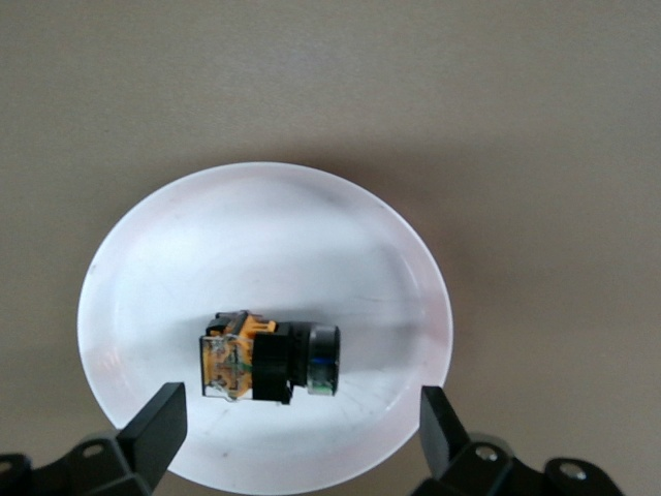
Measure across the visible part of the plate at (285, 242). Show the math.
Real size ≈ 18.2 cm
Opposite edges: (79, 328), (451, 328)
Size in pixels = 451 - 79 = 372 px
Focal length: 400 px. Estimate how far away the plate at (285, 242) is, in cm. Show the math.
Distance from the camera = focal length * real size / size in pixels = 400 * 18.2 / 372 = 19.6 cm
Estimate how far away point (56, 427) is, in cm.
22.8
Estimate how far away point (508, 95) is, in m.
0.191
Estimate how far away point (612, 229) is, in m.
0.212
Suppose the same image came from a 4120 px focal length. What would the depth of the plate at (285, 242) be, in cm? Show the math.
Distance from the camera = focal length * real size / size in pixels = 4120 * 18.2 / 372 = 201.6 cm
